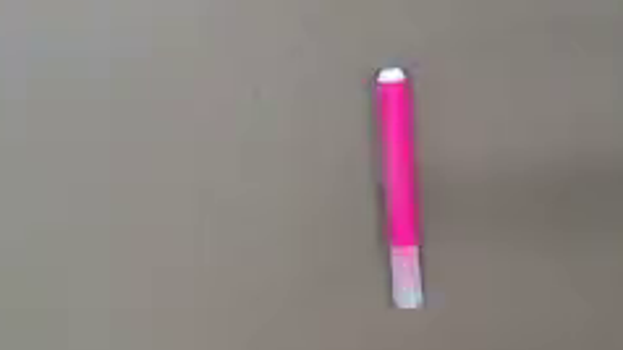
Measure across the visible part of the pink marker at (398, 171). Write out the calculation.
Actual size ≈ 13.4 cm
Edges: (392, 68), (407, 308)
Size in pixels = √((407 − 392)² + (308 − 68)²) = 240 px
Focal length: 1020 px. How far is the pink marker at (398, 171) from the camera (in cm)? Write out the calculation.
Distance from the camera = focal length × actual size / size in pixels = 1020 × 13.4 / 240 = 57.0 cm
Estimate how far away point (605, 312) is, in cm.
57.3
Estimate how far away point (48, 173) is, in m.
0.563
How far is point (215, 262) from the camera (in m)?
0.571
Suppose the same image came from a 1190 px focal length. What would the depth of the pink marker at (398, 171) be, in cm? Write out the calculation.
Distance from the camera = focal length × actual size / size in pixels = 1190 × 13.4 / 240 = 66.4 cm
